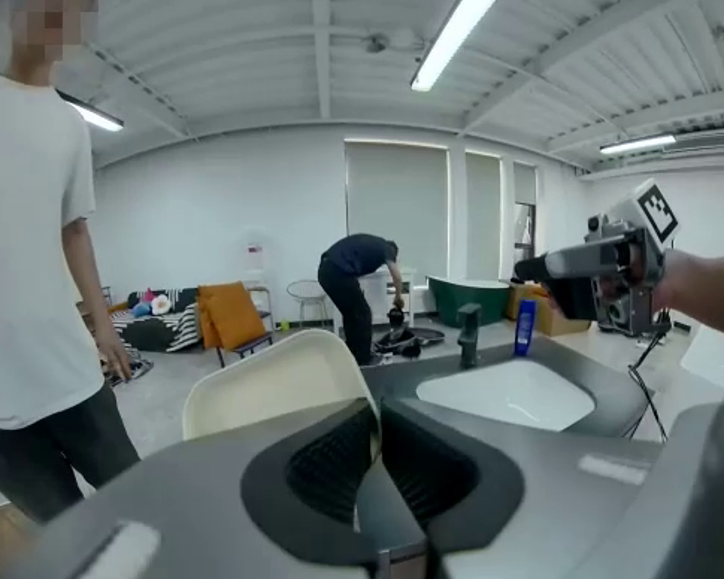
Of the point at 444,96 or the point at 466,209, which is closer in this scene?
the point at 444,96

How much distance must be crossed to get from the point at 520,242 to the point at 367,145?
3.210 meters

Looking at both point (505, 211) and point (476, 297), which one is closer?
point (476, 297)

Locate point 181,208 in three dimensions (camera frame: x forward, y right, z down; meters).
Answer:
(2.524, -2.477, -1.100)

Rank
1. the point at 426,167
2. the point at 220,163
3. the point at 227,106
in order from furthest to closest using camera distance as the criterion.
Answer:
the point at 426,167, the point at 220,163, the point at 227,106

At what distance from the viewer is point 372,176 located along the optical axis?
116.34 inches

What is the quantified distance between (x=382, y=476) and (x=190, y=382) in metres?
2.179

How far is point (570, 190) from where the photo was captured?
3249 mm

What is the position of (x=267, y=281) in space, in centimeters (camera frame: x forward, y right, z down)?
(287.0, -124.7, -10.8)

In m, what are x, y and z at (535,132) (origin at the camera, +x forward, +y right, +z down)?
(2.571, 2.753, -2.559)

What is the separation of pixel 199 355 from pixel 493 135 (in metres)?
4.946

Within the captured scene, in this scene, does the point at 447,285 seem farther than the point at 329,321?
No

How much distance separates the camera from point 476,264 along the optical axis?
342.6cm

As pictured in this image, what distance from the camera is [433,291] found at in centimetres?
287.5

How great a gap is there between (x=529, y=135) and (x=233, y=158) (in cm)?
455.0

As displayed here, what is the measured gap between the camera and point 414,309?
3.242m

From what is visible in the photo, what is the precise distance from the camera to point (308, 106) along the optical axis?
236.4 centimetres

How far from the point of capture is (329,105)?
2142mm

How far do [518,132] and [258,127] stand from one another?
394.3 cm

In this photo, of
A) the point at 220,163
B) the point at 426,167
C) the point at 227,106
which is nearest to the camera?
the point at 227,106

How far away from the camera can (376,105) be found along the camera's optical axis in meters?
2.434

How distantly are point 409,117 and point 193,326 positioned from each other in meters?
3.736

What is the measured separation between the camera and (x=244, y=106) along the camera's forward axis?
7.144ft
